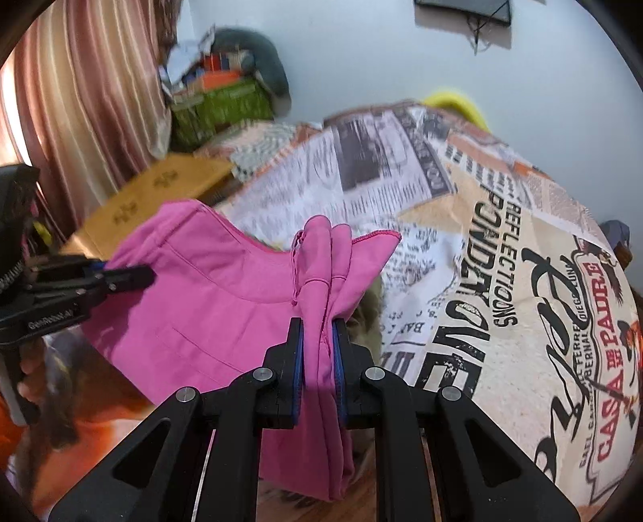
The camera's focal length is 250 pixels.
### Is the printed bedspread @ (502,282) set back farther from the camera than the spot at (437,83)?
no

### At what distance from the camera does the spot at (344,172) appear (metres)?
Estimated at 0.332m.

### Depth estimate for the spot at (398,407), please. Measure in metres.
I'd estimate 0.061m.

